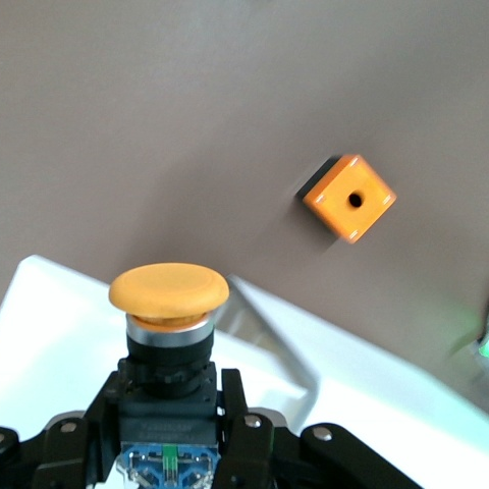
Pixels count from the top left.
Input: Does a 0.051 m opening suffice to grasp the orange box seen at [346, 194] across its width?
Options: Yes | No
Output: No
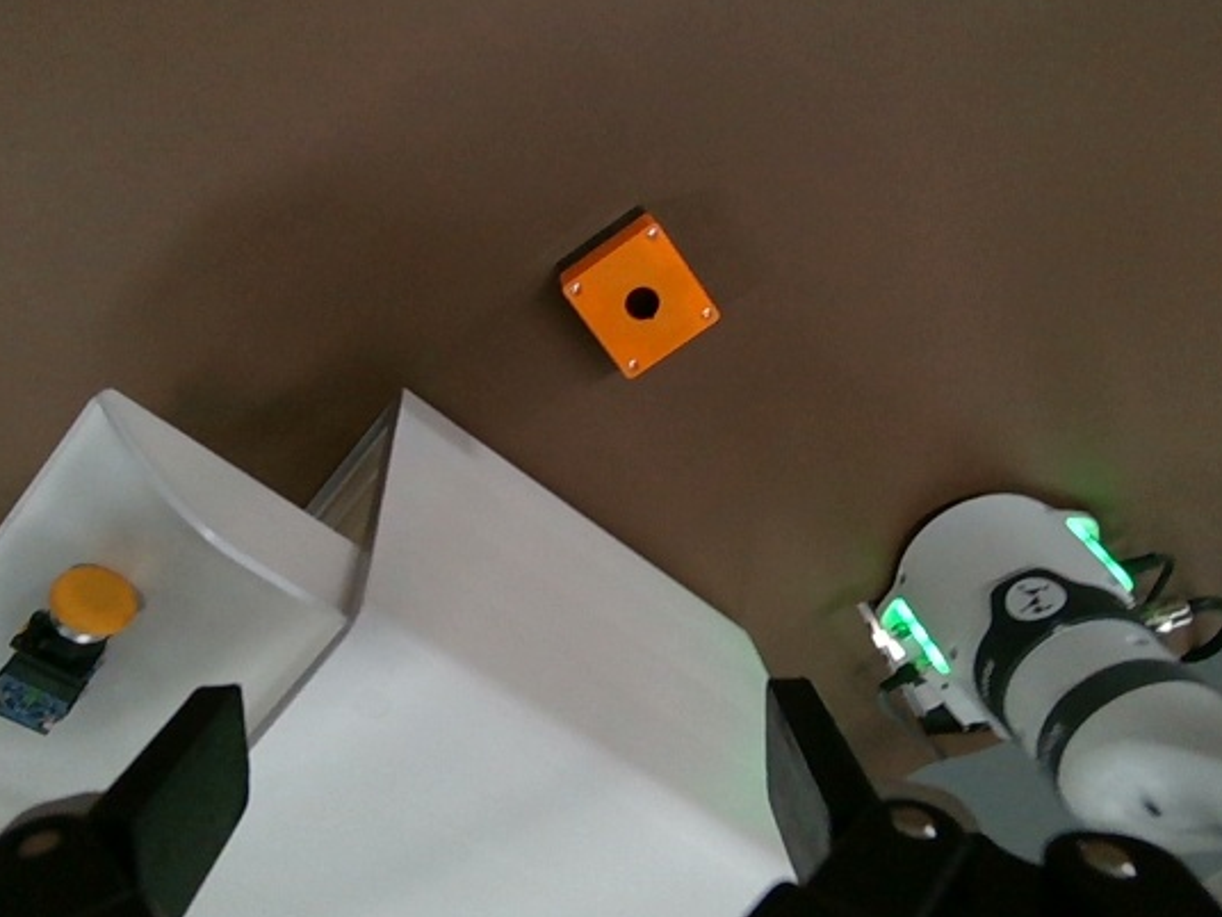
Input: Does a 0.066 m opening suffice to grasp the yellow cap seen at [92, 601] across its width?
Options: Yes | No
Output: Yes
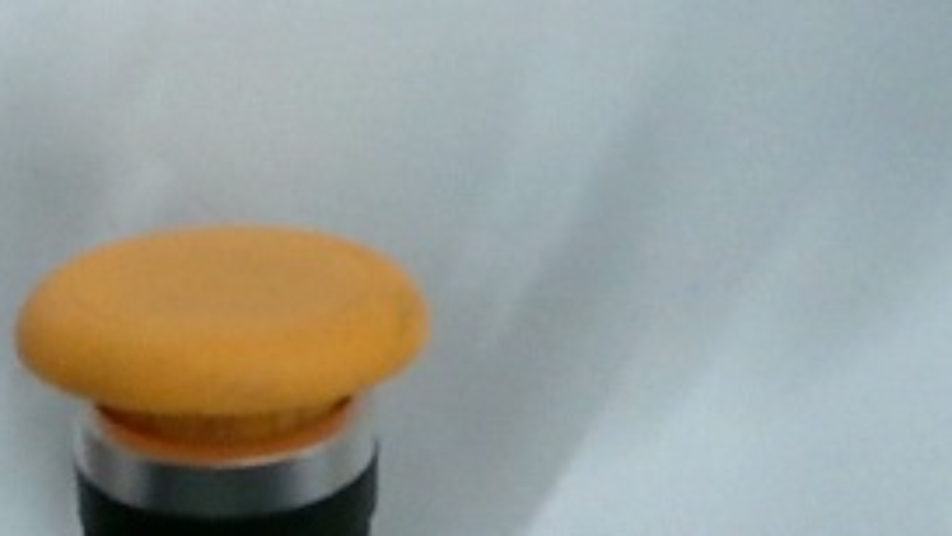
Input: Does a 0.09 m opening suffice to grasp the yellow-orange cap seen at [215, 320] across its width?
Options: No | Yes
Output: Yes
